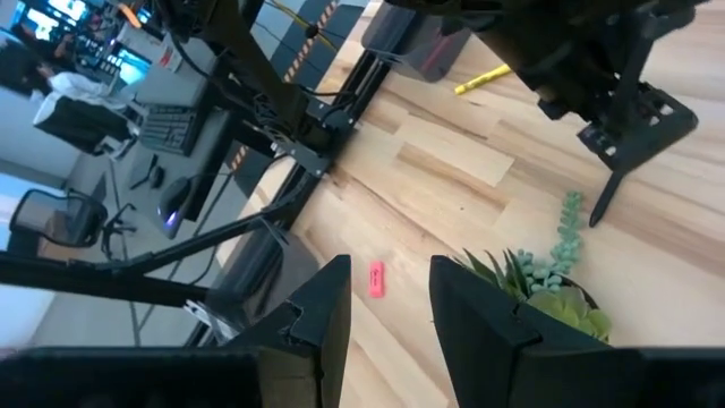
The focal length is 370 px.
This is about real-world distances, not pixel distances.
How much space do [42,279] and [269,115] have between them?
0.381 metres

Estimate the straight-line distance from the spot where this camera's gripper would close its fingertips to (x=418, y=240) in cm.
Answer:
40.2

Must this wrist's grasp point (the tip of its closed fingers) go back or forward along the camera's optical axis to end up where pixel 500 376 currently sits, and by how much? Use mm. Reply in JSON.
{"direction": "back", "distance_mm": 43}

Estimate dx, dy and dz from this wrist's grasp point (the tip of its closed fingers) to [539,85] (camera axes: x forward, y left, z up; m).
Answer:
(0.171, -0.127, 0.111)

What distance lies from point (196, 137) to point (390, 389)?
825mm

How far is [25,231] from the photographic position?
3.704 meters

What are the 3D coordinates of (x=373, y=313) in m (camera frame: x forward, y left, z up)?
(0.513, -0.019, -0.148)

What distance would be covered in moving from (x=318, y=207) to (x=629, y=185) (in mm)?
458

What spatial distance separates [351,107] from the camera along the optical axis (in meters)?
0.674

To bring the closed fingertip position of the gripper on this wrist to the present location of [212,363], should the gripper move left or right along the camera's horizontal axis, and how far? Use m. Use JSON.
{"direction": "left", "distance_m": 0.025}

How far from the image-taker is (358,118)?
2.222 ft

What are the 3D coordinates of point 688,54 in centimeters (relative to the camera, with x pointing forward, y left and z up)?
(36.8, -33.2, 15.3)

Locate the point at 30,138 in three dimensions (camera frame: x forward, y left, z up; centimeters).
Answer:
(435.1, 393.3, 81.4)

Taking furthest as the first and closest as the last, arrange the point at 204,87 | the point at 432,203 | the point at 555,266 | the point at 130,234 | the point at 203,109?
1. the point at 130,234
2. the point at 203,109
3. the point at 204,87
4. the point at 432,203
5. the point at 555,266

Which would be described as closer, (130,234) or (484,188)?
(484,188)

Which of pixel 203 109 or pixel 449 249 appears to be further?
pixel 203 109

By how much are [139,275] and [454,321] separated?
2.042 ft

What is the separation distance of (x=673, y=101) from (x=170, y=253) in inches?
25.21

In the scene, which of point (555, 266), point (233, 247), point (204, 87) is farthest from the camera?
point (204, 87)

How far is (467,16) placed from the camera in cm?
22.8

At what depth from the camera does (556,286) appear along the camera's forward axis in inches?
12.50

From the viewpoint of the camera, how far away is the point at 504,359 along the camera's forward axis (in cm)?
6.4

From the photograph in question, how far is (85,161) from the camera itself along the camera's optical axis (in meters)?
4.659

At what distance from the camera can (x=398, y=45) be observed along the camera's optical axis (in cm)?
63.5

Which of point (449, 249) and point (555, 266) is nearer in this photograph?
point (555, 266)

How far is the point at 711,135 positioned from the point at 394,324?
15.16 inches

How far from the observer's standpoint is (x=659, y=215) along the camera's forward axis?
0.340m
